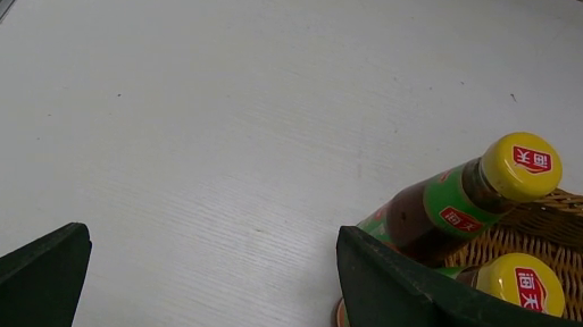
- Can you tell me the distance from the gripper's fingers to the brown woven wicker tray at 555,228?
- 0.362 m
